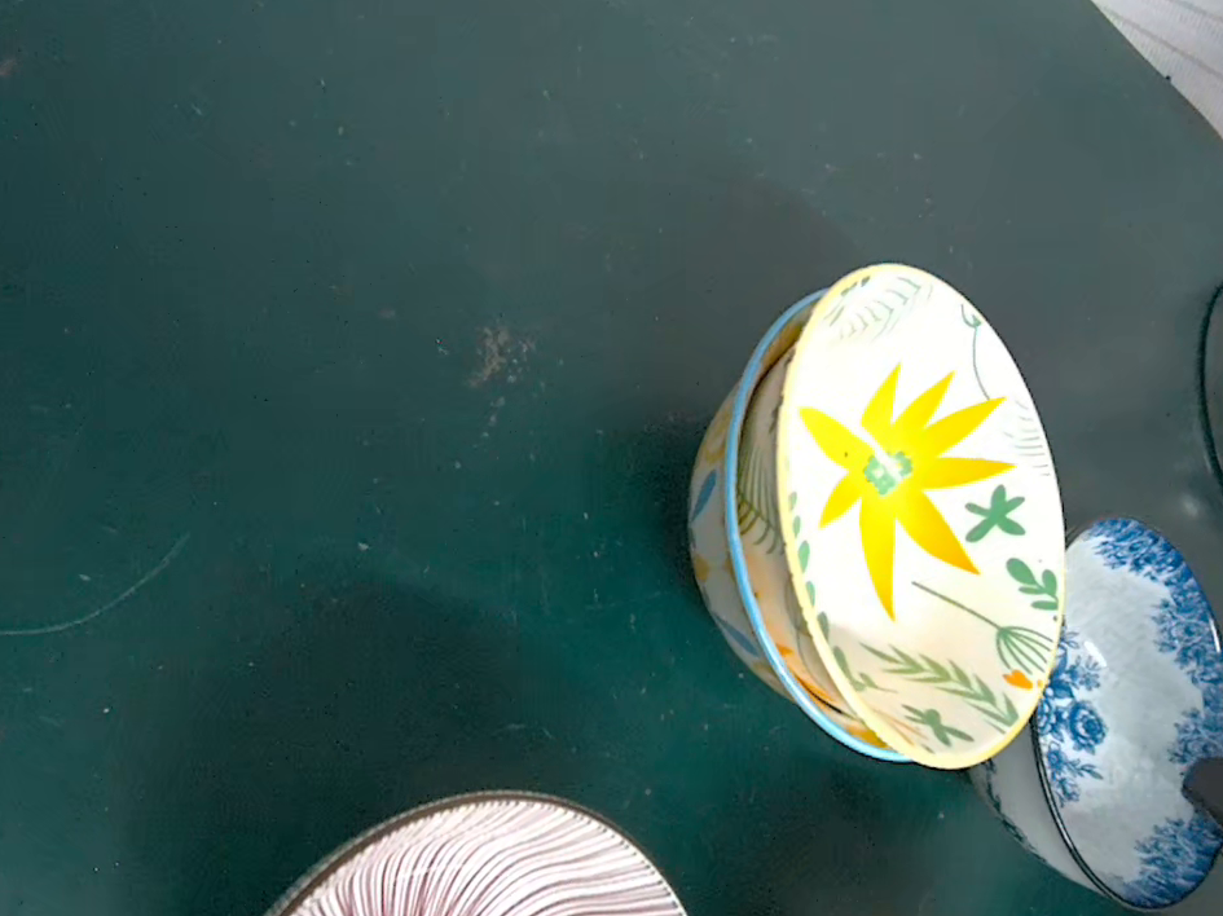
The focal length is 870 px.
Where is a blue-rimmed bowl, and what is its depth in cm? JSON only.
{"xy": [1135, 710], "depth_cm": 29.7}
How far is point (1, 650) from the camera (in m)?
0.180
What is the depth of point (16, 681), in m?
0.181
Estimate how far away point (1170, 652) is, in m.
0.301
